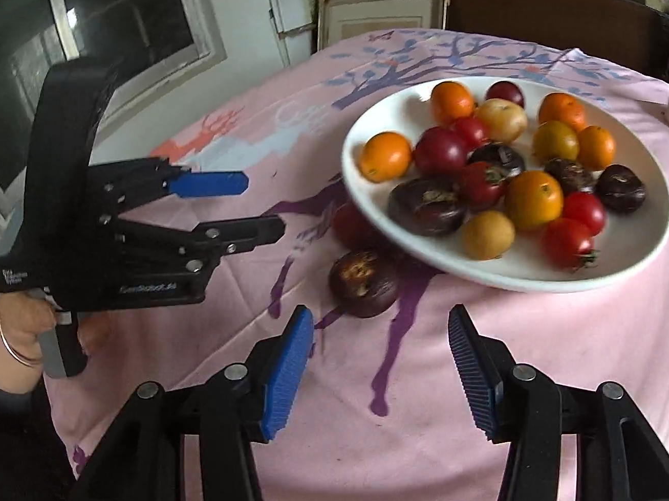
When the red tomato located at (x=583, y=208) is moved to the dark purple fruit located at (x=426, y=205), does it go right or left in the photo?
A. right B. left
B. left
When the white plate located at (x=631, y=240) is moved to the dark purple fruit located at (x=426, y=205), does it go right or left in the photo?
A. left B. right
A. left
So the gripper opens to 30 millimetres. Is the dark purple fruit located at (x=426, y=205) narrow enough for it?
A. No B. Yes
A. No
